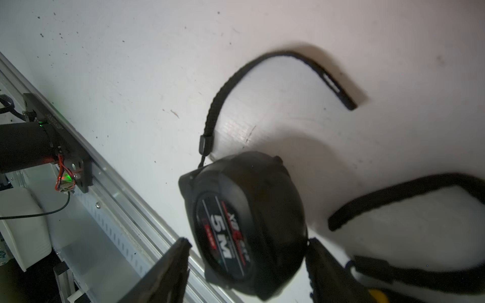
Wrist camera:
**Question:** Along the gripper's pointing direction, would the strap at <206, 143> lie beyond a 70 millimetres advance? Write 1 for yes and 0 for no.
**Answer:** 0

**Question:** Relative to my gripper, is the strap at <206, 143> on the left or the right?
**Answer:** Pretty sure it's left.

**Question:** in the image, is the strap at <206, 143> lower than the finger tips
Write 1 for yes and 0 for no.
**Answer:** 0.

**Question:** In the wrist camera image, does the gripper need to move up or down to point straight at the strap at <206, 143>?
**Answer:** Needs to go up.

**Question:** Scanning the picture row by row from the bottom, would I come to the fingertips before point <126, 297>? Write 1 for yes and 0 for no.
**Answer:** 0.

